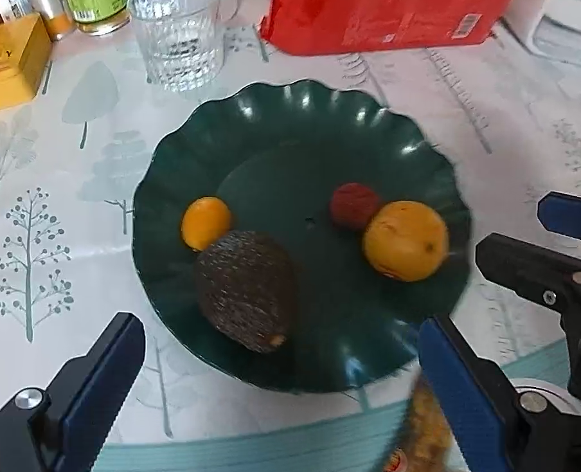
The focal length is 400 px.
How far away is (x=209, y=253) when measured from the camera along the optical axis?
8.50 inches

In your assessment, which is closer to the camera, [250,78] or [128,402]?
[128,402]

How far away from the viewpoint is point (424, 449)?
202 millimetres

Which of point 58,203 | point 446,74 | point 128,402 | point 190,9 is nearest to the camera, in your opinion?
point 128,402

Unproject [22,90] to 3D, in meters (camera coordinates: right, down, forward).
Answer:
(-0.270, -0.144, 0.311)

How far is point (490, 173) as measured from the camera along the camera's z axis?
0.326 metres

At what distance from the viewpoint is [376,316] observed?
0.259 meters

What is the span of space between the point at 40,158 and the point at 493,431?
14.54 inches

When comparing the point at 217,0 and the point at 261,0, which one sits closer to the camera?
the point at 217,0

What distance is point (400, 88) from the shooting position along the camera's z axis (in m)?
0.360

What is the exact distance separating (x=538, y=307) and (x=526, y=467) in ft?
0.898

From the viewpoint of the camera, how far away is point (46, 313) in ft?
0.805

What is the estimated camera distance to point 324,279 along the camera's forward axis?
0.268 metres

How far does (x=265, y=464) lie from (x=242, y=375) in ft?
0.214

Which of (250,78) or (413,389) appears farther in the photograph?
(250,78)

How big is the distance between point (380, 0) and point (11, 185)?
373 mm

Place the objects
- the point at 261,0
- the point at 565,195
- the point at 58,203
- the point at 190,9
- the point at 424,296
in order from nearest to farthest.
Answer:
the point at 565,195
the point at 424,296
the point at 58,203
the point at 190,9
the point at 261,0

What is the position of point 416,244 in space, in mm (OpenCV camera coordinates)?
(77, 6, 234)

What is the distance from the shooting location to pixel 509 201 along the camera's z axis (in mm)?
316

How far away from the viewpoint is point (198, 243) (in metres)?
0.255

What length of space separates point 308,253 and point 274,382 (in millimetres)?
94

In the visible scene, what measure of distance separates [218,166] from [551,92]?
1.345 feet

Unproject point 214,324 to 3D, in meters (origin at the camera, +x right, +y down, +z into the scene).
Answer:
(-0.042, 0.050, 0.216)
